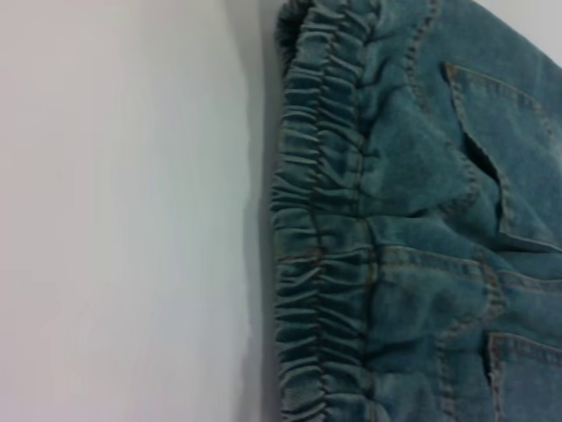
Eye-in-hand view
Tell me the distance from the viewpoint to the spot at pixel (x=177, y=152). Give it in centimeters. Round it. About 21 centimeters.
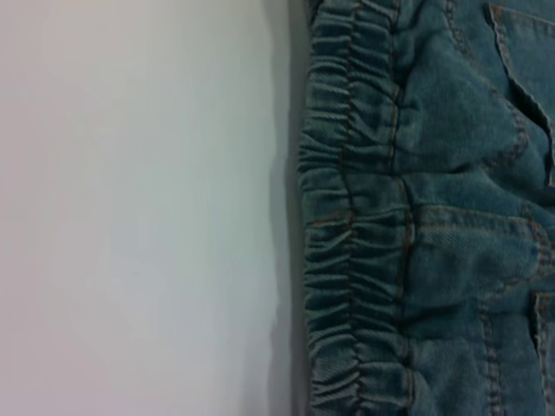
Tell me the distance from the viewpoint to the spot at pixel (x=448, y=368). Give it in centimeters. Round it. About 22 centimeters.
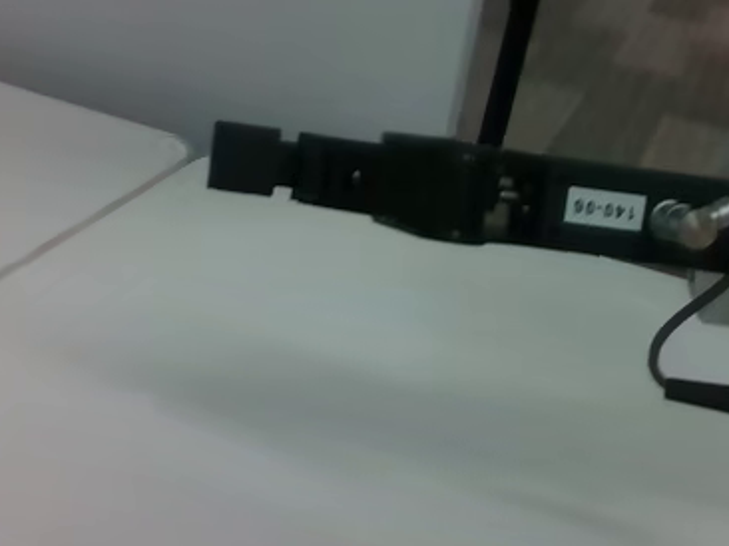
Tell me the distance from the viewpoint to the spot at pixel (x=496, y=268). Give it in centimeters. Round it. About 67 centimeters.
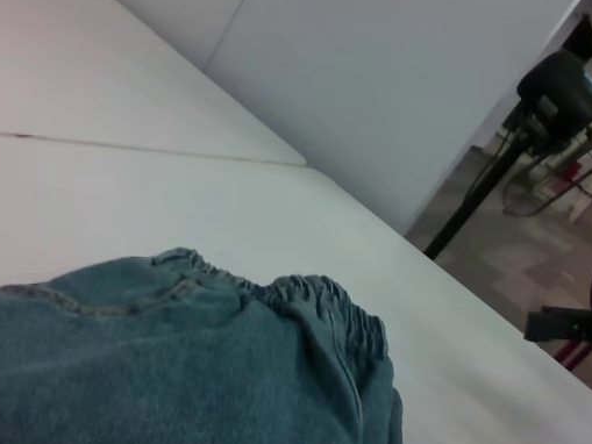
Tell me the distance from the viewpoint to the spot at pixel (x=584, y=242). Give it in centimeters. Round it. About 512 centimeters.
